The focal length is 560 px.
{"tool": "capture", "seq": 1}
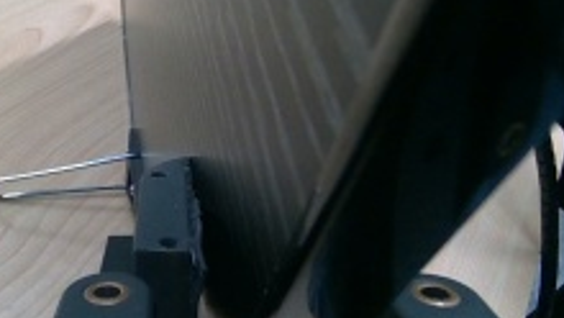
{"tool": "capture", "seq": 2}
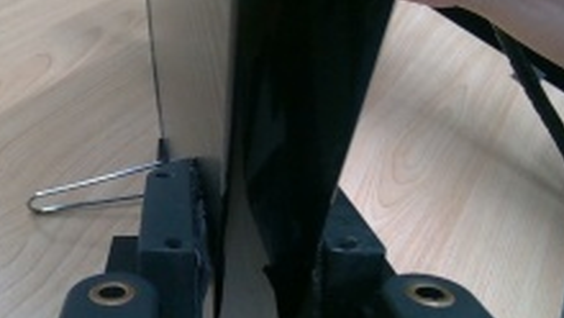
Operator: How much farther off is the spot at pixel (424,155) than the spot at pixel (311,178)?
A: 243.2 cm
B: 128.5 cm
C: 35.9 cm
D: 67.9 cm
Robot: C: 35.9 cm
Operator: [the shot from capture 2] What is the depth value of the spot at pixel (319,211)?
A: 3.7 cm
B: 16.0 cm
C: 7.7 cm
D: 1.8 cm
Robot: C: 7.7 cm
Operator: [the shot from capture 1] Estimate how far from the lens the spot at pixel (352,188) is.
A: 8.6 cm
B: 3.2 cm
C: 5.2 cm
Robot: C: 5.2 cm
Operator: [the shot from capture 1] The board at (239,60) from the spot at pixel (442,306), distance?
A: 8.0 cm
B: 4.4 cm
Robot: B: 4.4 cm
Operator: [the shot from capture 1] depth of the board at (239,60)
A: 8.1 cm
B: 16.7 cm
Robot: A: 8.1 cm
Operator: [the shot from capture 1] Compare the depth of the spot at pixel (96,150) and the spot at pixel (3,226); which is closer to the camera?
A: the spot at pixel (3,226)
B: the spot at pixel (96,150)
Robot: A: the spot at pixel (3,226)
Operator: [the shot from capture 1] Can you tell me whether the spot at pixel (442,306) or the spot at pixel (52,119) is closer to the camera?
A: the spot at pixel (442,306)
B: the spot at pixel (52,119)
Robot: A: the spot at pixel (442,306)
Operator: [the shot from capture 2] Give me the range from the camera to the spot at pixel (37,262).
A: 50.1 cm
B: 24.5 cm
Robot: B: 24.5 cm
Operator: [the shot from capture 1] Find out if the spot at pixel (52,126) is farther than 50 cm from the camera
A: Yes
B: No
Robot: B: No
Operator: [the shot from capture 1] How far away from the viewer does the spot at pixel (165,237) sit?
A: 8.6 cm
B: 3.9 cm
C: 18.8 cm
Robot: A: 8.6 cm
